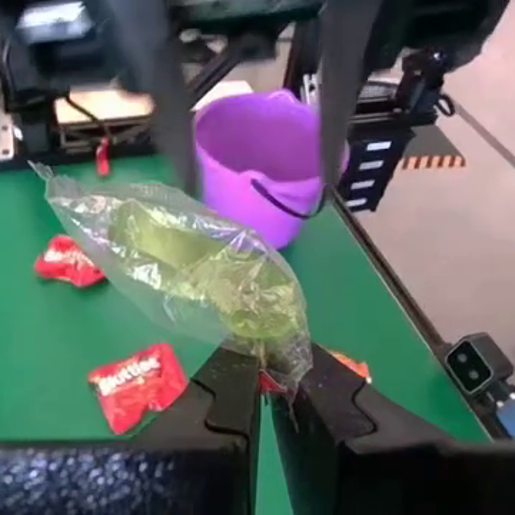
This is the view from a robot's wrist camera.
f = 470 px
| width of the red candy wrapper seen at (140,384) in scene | 5 cm. |
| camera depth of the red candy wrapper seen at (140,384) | 42 cm. |
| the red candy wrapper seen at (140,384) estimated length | 8 cm. |
